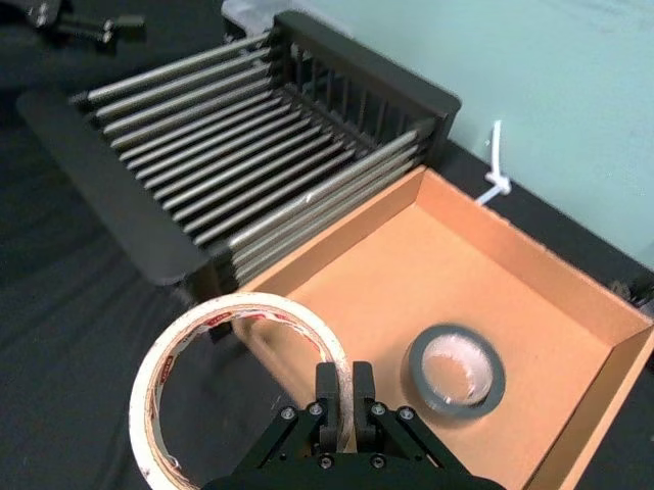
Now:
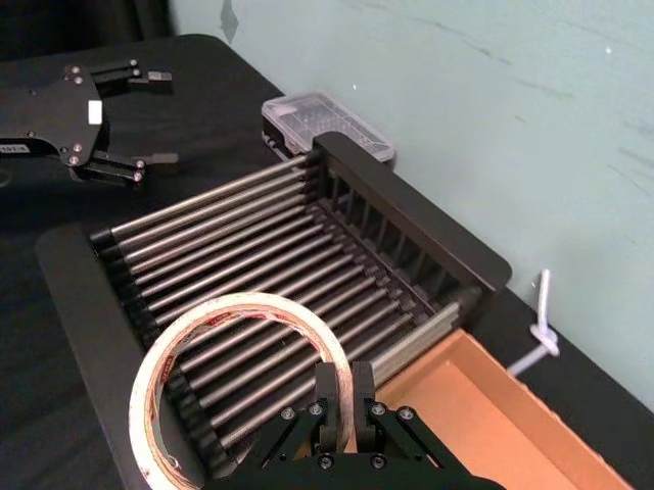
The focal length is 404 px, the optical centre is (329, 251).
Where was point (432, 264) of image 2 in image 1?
[392, 113]
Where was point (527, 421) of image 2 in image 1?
[483, 237]
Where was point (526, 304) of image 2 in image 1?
[482, 161]
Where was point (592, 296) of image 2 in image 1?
[536, 136]
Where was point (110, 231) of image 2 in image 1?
[87, 96]
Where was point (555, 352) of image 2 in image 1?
[507, 190]
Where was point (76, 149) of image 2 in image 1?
[42, 9]
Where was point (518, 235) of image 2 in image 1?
[470, 93]
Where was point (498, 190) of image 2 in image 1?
[449, 51]
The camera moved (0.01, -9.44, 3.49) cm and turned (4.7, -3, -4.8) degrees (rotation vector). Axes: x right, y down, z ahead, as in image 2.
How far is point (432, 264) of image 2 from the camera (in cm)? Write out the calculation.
In image 1: (392, 113)
Lens distortion: small
With the camera's turn undone = (392, 113) rotated by (-4.7, 3, 4.8) degrees = (422, 154)
Disparity in y = 154 - 264 = -110 px
Pixels from centre = 154 - 251 = -97 px
Depth = (focal length * move down - pixels from centre * move ahead) / disparity = (404 * (-9.44) - (-97) * 3.49) / (-110) = (-3813.76 - (-338.53)) / (-110) = -3475.23 / (-110) = 31.6 cm
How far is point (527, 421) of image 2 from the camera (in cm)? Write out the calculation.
In image 1: (483, 237)
Lens distortion: small
With the camera's turn undone = (483, 237) rotated by (-4.7, 3, 4.8) degrees = (507, 284)
Disparity in y = 284 - 421 = -137 px
Pixels from centre = 284 - 251 = 33 px
Depth = (focal length * move down - pixels from centre * move ahead) / disparity = (404 * (-9.44) - 33 * 3.49) / (-137) = (-3813.76 - 115.17) / (-137) = -3928.93 / (-137) = 28.7 cm
